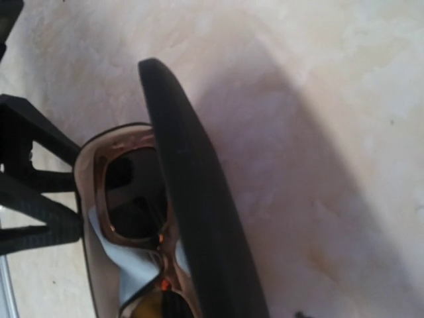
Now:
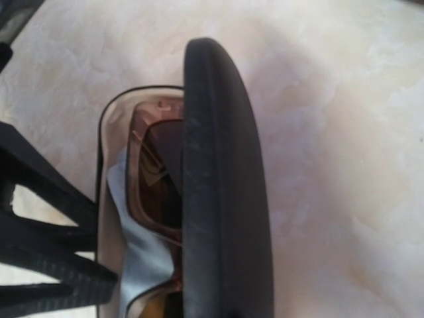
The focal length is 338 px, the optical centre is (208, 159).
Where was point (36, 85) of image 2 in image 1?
[67, 81]
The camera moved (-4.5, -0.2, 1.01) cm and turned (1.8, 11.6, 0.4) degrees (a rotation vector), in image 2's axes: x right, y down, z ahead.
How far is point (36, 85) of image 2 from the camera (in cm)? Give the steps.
Same point in image 1: (67, 81)
Lens distortion: too large to triangulate
Estimated depth ~ 24.2 cm
